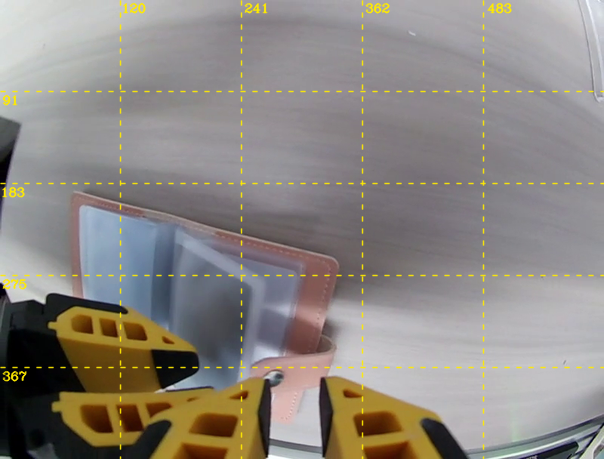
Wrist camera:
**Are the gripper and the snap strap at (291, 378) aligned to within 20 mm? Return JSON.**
{"answer": false}

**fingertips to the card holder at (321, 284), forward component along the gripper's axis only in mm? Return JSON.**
{"answer_mm": 60}

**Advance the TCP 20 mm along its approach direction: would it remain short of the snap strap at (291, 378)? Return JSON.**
{"answer": true}

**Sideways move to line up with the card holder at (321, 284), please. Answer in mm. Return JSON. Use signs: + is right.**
{"right_mm": 7}

